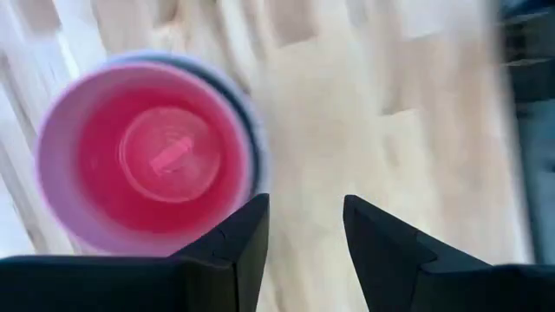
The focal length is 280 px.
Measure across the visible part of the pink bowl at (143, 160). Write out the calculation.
Actual size ≈ 14.7 cm
Opposite edges: (52, 209), (229, 107)
Size in the image = √((229 - 52)² + (209 - 107)²) = 204 px
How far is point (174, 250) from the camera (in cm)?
21.8
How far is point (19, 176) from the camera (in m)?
0.32
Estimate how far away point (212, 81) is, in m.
0.22
